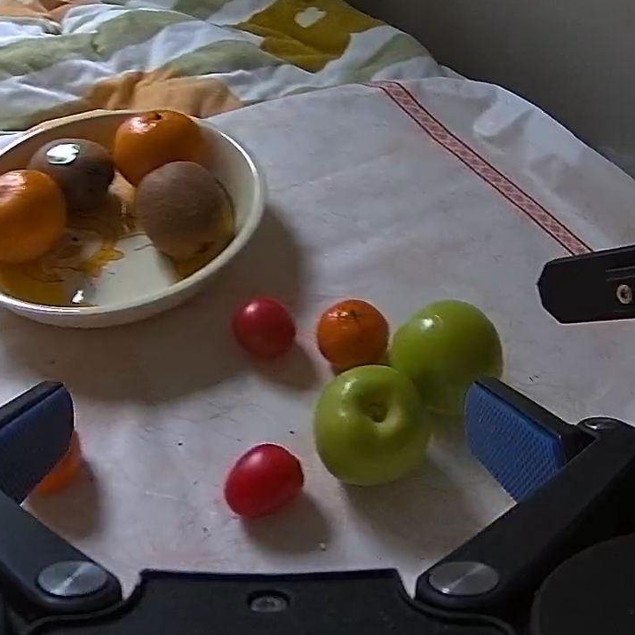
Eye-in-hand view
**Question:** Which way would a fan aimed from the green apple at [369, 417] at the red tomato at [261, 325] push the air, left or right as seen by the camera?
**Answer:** left

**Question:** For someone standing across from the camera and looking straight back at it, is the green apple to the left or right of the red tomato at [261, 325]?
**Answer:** left

